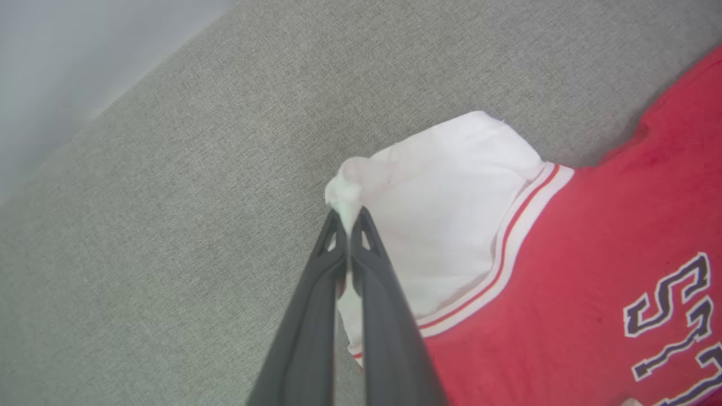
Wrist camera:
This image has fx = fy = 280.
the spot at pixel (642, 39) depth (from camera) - 18.0 cm
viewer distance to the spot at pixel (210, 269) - 18.5 cm
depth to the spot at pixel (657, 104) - 17.1 cm
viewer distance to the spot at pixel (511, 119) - 18.0 cm
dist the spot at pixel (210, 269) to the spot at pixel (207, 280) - 0.8 cm
